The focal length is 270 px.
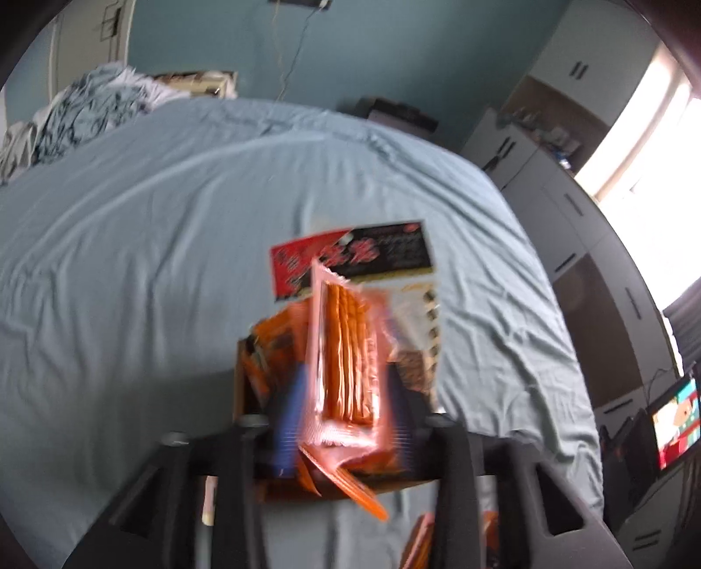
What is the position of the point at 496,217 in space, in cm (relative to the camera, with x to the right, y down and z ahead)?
(42.1, -23.1, 66.2)

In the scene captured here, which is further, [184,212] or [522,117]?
[522,117]

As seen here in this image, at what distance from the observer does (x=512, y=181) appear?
47.73 inches

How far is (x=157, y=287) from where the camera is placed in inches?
10.48

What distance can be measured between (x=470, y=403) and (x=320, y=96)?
1.695m

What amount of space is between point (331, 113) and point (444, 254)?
593 millimetres

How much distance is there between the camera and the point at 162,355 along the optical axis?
0.766 ft

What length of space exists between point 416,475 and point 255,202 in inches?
16.44

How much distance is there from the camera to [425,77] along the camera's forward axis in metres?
1.181

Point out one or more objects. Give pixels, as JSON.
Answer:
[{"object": "cardboard box", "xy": [243, 385]}, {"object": "screen", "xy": [675, 420]}]

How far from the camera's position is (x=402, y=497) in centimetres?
24.2

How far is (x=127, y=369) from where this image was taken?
0.208 meters

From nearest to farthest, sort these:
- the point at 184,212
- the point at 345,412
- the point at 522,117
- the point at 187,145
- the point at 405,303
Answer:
the point at 345,412 < the point at 405,303 < the point at 184,212 < the point at 187,145 < the point at 522,117

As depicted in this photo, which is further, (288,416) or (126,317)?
(126,317)

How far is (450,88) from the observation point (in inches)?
48.40

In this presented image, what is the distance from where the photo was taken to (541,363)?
0.418m

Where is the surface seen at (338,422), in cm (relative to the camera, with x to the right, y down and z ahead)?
(-0.4, 4.9, 10.0)

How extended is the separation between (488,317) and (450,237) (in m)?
0.184
